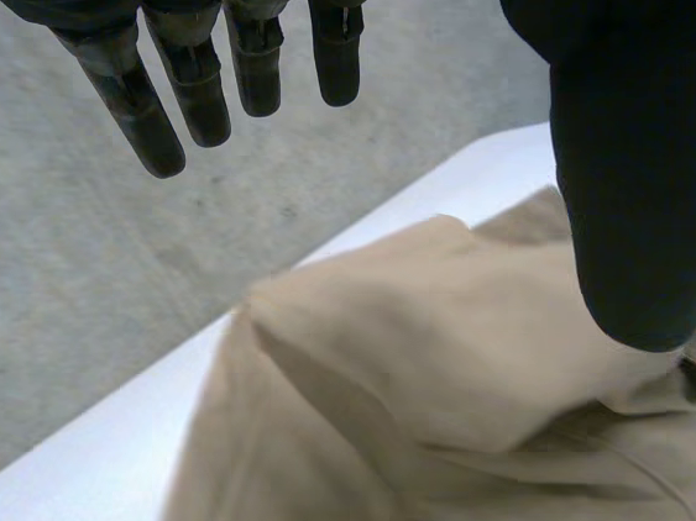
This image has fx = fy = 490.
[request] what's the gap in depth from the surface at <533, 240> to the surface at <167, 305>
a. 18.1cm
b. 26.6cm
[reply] b.
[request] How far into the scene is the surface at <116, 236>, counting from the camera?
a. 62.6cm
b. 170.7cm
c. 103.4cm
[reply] a.
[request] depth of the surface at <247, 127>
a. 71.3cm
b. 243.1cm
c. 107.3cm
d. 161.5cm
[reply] a.
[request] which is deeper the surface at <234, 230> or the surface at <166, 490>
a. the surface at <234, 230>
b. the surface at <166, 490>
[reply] a.
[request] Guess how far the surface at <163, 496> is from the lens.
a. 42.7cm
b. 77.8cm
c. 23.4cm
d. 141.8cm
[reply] a.
